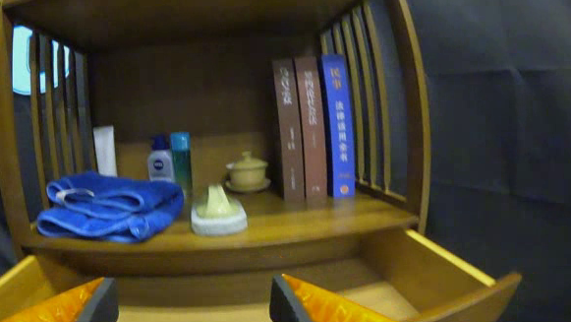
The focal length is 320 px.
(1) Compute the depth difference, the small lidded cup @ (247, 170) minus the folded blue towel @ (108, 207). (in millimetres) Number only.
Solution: 227
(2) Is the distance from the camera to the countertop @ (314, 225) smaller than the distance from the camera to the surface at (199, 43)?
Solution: Yes
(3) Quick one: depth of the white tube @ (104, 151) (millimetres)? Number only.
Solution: 566
